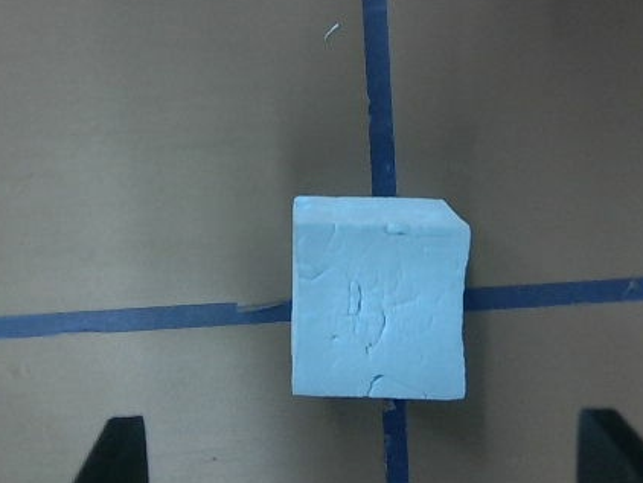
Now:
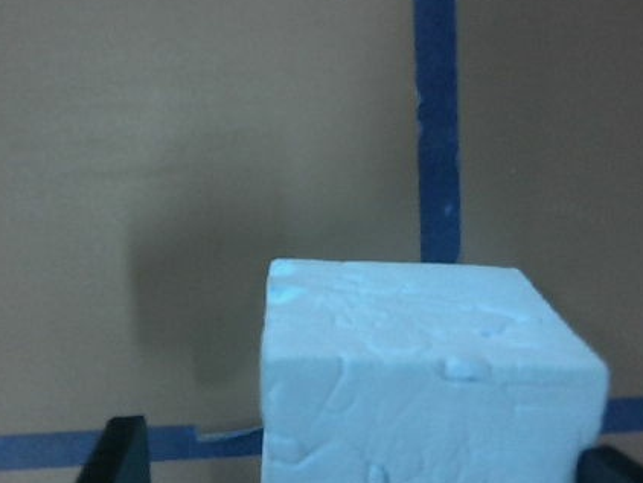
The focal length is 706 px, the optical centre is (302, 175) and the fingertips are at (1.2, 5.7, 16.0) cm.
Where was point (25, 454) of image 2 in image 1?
[130, 321]
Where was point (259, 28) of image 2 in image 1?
[277, 61]
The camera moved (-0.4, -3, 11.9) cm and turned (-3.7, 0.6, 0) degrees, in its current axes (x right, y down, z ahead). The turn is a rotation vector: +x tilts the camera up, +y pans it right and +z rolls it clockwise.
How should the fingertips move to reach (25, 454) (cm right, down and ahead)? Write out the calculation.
Same point in image 1: (130, 321)
Lens distortion: small
Without the rotation = (130, 321) rotated by (3.7, -0.6, 0) degrees = (124, 274)
Shift in y = 274 − 454 = -180 px
Pixels from centre = 274 − 175 = 99 px
Depth = (focal length × move down − pixels from centre × move ahead) ÷ shift = (706 × (-3) − 99 × 11.9) ÷ (-180) = (-2118 − 1178.1) ÷ (-180) = -3296.1 ÷ (-180) = 18.3 cm
Right of the camera = (x − centre x) × depth ÷ focal length = (25 − 302) × 18.3 ÷ 706 = -7.2 cm
Down from the camera = (y − centre y) × depth ÷ focal length = (454 − 175) × 18.3 ÷ 706 = 7.2 cm
From the fingertips = (right, down, depth) − fingertips = (-7.2, 7.2, 18.3) − (1.2, 5.7, 16.0) = (-8.4, 1.5, 2.3) cm
Between the fingers? no
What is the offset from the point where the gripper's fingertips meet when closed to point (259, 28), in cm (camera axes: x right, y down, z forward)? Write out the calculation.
Same point in image 1: (277, 61)
Lens distortion: small, but the shift is too small to rely on once the turn is undone
Depth ≈ 16.5 cm
Right of the camera = (x − centre x) × depth ÷ focal length = (259 − 302) × 16.5 ÷ 706 = -1.0 cm
Down from the camera = (y − centre y) × depth ÷ focal length = (28 − 175) × 16.5 ÷ 706 = -3.4 cm
From the fingertips = (right, down, depth) − fingertips = (-1.0, -3.4, 16.5) − (1.2, 5.7, 16.0) = (-2.2, -9.1, 0.5) cm
Between the fingers? no
